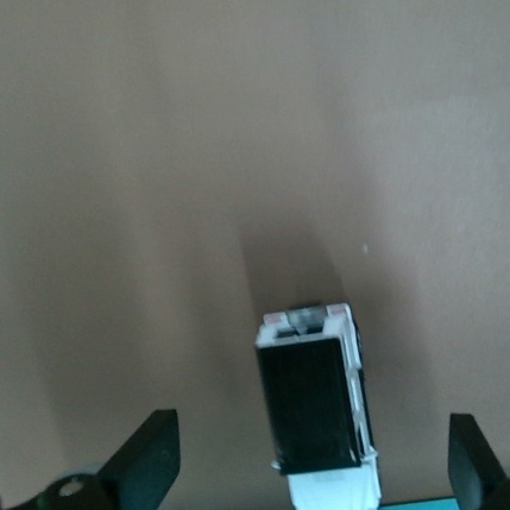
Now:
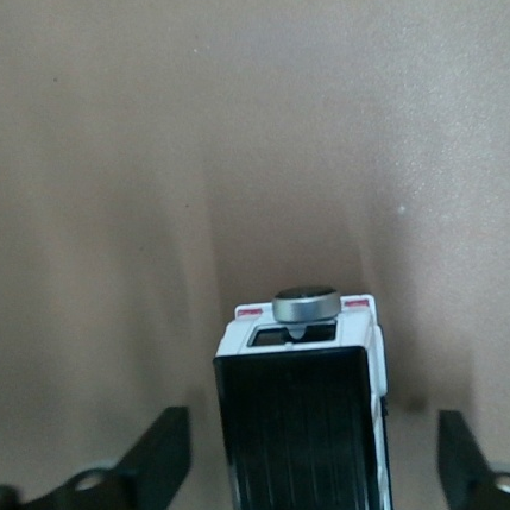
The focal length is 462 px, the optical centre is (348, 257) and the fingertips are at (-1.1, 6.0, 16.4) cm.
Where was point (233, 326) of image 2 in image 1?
[263, 328]
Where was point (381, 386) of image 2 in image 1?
[355, 360]
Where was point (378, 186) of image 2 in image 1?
[349, 233]
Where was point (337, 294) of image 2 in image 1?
[324, 304]
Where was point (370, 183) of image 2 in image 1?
[344, 232]
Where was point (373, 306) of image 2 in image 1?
[348, 310]
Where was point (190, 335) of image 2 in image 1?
[235, 325]
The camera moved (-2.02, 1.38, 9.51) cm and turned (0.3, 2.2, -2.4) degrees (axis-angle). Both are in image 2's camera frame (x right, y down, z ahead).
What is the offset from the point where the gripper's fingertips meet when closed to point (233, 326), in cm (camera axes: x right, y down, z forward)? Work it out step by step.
Same point in image 1: (263, 328)
Lens distortion: small
With the camera's turn undone = (263, 328) rotated by (-0.3, -2.2, 2.4) degrees = (241, 327)
Parallax in x = 241 − 233 = 8 px, too small to triangulate
Depth by eye ≈ 14.6 cm
Right of the camera = (x − centre x) × depth / focal length = (233 − 348) × 14.6 / 462 = -3.6 cm
Down from the camera = (y − centre y) × depth / focal length = (326 − 257) × 14.6 / 462 = 2.2 cm
From the fingertips = (right, down, depth) − fingertips = (-3.6, 2.2, 14.6) − (-1.1, 6.0, 16.4) = (-2.5, -3.8, -1.8) cm
Would closing now pinch that exact spot? no
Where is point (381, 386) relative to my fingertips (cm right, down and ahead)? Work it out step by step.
Same point in image 1: (355, 360)
Lens distortion: small
With the camera's turn undone = (355, 360) rotated by (-0.3, -2.2, 2.4) degrees = (333, 362)
Parallax in x = 333 − 381 = -48 px
Pixels from centre = 333 − 348 = -15 px
Depth = (focal length × move right − pixels from centre × move ahead) / parallax = (462 × (-2.02) − (-15) × 9.51) / (-48) = (-933.24 − (-142.65)) / (-48) = -790.59 / (-48) = 16.5 cm
Right of the camera = (x − centre x) × depth / focal length = (381 − 348) × 16.5 / 462 = 1.2 cm
Down from the camera = (y − centre y) × depth / focal length = (386 − 257) × 16.5 / 462 = 4.6 cm
From the fingertips = (right, down, depth) − fingertips = (1.2, 4.6, 16.5) − (-1.1, 6.0, 16.4) = (2.3, -1.4, 0.1) cm
Would closing now pinch that exact spot? maybe
